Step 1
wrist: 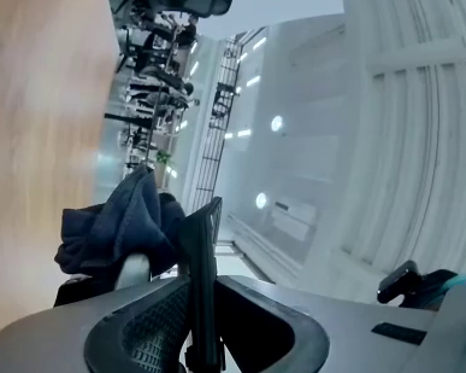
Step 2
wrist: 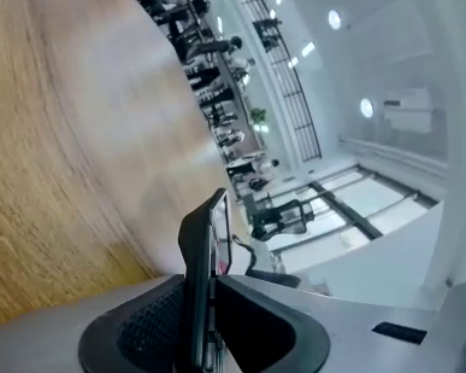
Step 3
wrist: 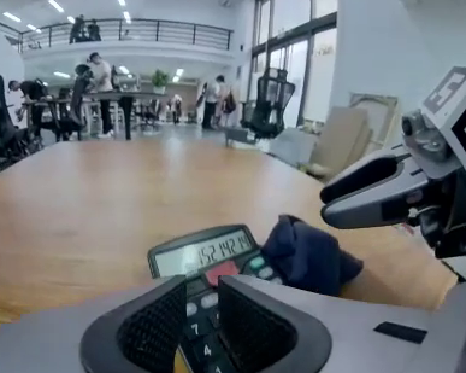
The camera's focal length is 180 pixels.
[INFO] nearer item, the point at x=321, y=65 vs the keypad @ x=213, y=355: The keypad @ x=213, y=355
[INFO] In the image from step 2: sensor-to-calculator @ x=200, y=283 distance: 0.3 feet
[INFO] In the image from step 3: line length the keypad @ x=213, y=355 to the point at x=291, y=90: 8.5 feet
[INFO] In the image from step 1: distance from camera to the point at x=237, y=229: 22.0 feet
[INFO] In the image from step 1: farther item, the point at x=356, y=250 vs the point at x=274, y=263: The point at x=274, y=263
